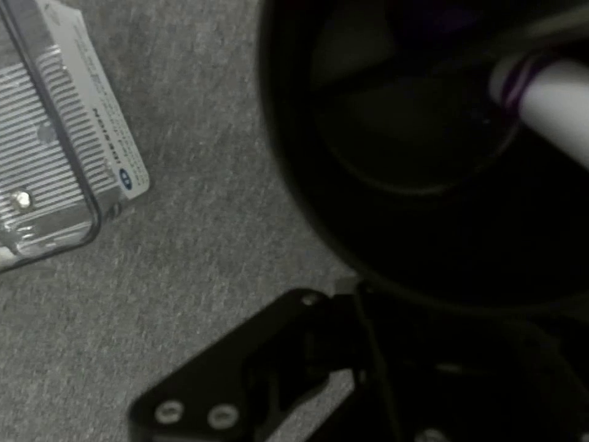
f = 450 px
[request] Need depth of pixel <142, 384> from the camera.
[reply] Approximately 261 mm.
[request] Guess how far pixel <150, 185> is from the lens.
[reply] Approximately 236 mm.
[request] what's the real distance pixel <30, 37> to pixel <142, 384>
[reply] Approximately 185 mm.
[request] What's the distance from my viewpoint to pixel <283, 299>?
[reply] Approximately 121 mm.
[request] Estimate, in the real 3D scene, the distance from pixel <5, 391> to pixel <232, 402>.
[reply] Approximately 245 mm.
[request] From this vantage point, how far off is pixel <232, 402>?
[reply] Approximately 87 mm.
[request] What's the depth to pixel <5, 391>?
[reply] Approximately 268 mm.
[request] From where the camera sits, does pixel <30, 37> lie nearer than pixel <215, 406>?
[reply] Nope.
